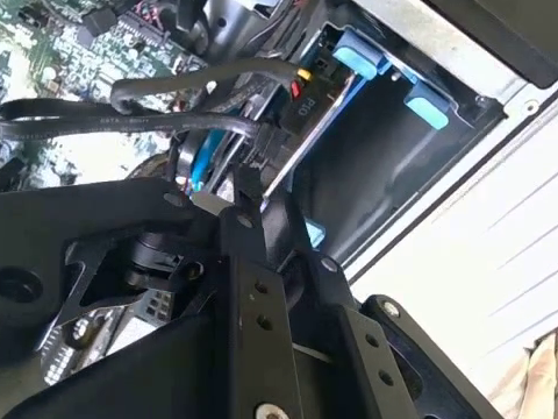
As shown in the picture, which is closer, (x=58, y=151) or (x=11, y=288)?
(x=11, y=288)

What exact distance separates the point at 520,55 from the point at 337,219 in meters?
0.115

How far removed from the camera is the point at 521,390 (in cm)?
55.6

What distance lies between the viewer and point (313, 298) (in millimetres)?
107

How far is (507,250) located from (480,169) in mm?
261

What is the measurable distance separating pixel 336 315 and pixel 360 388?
0.065 feet

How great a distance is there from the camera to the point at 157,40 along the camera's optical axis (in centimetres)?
29.2

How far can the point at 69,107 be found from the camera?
140mm

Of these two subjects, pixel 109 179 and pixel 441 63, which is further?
pixel 109 179

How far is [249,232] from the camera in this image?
116 millimetres

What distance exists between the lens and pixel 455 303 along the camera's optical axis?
43.7 centimetres

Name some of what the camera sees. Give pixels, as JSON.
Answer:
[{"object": "black wire", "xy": [177, 120]}]

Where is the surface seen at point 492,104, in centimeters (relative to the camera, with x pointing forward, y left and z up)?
(16.3, -7.3, 3.6)

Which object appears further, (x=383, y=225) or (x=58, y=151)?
(x=58, y=151)

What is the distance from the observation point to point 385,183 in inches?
8.67

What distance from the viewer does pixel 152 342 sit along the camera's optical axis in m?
0.076

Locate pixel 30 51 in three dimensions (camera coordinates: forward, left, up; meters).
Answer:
(0.304, 0.170, 0.108)
